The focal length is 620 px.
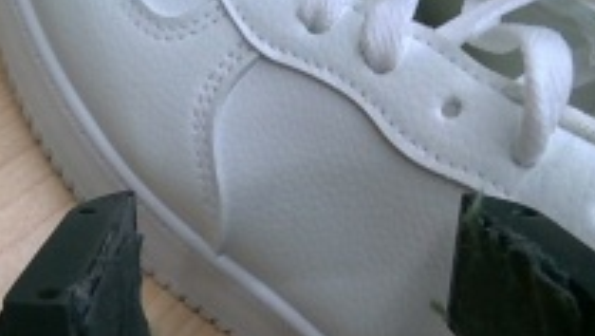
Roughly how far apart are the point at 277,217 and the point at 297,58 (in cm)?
3.4

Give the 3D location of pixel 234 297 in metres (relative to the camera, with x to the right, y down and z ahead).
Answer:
(-0.016, 0.032, 0.149)

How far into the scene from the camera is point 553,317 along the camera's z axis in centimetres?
7.6

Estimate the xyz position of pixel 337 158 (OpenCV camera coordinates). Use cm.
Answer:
(0.8, -0.2, 12.8)

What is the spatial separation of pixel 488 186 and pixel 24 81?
0.390ft

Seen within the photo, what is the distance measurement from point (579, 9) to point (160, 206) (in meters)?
0.10

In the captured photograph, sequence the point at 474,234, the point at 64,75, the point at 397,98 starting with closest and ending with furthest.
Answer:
the point at 474,234
the point at 397,98
the point at 64,75

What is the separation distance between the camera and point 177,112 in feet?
0.45

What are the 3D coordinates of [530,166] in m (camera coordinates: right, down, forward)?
(0.040, 0.000, 0.112)

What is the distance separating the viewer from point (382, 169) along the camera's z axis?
12.4 centimetres

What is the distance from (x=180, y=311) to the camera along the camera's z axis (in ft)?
0.54

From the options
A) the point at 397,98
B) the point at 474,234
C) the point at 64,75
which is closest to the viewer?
the point at 474,234

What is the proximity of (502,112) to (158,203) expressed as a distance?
0.08 metres

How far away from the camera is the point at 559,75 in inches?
4.38

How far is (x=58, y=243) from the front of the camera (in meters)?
0.08

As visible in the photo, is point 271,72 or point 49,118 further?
point 49,118

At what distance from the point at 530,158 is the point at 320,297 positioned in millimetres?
52

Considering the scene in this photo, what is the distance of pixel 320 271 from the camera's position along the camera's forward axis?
134 mm

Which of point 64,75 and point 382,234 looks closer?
point 382,234

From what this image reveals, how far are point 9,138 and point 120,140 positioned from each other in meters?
0.04

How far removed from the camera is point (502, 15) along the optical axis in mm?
135

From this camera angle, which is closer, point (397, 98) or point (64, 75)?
point (397, 98)

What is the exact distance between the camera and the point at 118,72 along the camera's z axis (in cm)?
13.9
